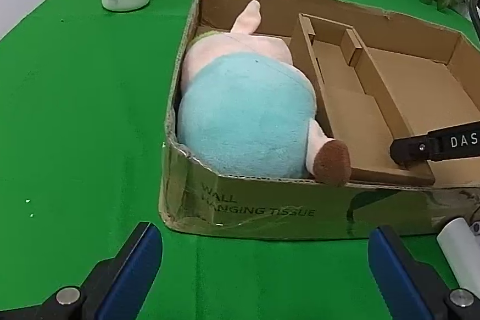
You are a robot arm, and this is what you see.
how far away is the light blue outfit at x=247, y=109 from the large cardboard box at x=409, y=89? 330 millimeters
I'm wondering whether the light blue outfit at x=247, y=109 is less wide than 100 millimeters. yes
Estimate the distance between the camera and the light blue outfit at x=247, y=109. 197 millimeters
